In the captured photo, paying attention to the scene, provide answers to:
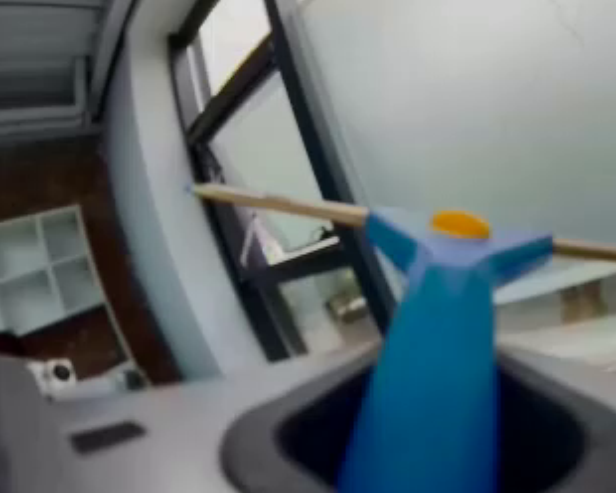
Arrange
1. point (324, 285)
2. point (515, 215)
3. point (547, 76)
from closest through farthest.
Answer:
point (547, 76), point (515, 215), point (324, 285)

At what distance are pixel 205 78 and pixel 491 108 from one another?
1649 mm

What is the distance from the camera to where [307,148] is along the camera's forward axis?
39.75 inches

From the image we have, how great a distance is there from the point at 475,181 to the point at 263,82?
0.957 m

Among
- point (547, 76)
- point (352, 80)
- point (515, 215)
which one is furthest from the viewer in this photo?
point (352, 80)

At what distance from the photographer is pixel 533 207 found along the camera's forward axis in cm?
61.8

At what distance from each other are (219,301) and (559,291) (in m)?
1.544

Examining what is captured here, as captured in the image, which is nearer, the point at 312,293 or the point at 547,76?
the point at 547,76

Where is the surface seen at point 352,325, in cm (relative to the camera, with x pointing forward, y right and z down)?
(143.9, 19.8, 37.7)

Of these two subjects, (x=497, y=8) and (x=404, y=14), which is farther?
(x=404, y=14)

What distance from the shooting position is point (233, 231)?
1.704m

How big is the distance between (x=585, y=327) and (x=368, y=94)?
1064 mm

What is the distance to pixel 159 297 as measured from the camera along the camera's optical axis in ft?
6.524

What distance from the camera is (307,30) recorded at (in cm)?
100.8

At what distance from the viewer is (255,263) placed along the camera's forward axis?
1725mm

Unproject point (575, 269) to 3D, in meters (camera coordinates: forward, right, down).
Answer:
(0.578, 0.684, 0.089)

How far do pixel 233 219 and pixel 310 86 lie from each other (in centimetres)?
92.5

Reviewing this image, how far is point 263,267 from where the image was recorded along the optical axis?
1535mm

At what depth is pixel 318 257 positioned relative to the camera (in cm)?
118.5

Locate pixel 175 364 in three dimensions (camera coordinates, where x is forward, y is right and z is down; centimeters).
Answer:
(225.5, -98.6, 84.6)

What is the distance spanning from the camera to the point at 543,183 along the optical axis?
58.0 centimetres

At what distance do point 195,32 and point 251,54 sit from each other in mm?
843

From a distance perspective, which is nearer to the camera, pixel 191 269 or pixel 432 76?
pixel 432 76
